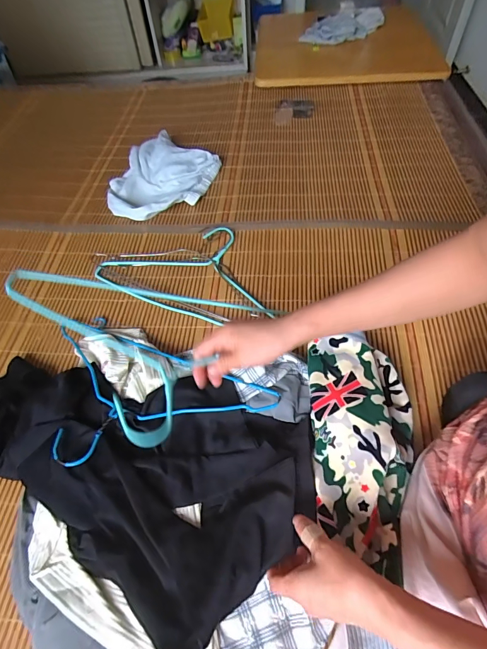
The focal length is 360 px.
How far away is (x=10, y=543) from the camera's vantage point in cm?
45.5

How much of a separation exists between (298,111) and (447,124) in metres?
0.38

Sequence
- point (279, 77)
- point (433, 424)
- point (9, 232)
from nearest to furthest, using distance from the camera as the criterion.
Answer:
point (433, 424)
point (9, 232)
point (279, 77)

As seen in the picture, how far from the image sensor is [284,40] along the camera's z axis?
1131mm

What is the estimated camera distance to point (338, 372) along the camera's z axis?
1.641ft

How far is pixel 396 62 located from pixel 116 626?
1549 millimetres

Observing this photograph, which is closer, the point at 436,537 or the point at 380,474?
the point at 436,537

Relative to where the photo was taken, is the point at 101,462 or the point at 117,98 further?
the point at 117,98

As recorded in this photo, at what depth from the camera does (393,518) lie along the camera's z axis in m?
0.40

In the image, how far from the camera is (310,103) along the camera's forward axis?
39.33 inches

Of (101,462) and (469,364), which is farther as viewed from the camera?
(469,364)

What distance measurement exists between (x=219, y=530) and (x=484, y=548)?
0.25 metres

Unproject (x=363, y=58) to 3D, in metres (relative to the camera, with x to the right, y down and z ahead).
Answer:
(0.383, -0.851, 1.145)

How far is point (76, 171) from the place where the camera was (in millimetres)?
856

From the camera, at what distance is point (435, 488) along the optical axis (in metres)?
0.40

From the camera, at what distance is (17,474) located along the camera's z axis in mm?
476

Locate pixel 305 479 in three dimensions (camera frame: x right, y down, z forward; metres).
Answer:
(0.072, 0.181, 0.432)

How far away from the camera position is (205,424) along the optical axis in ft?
1.66

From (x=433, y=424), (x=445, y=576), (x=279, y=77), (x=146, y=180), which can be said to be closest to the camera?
(x=445, y=576)

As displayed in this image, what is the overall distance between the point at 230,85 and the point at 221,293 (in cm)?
74.6

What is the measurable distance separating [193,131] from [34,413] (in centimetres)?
78.7

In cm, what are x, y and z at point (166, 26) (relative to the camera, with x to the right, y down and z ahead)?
(-40.6, -156.7, 186.0)

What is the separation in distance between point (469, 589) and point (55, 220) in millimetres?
870
